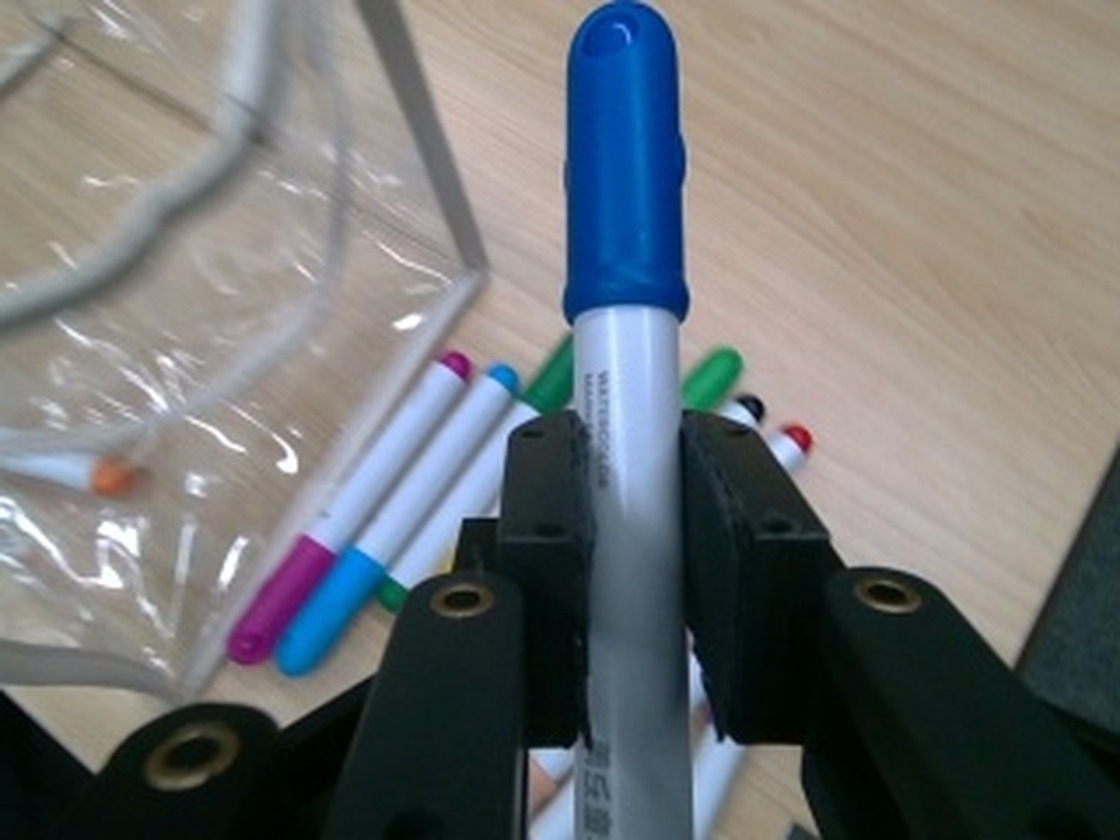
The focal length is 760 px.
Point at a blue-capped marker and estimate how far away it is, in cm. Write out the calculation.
Location: (330, 610)
Edge pixels: (285, 673), (506, 367)
Span in pixels = √((506 − 285)² + (673 − 367)²) = 377 px
Real span ≈ 13.3 cm
Distance from the camera = focal length × real span ÷ span in pixels = 760 × 13.3 ÷ 377 = 26.8 cm
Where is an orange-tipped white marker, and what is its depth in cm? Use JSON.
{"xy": [82, 470], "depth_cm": 28.5}
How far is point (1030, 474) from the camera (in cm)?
30.4
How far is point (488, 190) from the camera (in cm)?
33.9
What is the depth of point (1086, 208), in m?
0.350
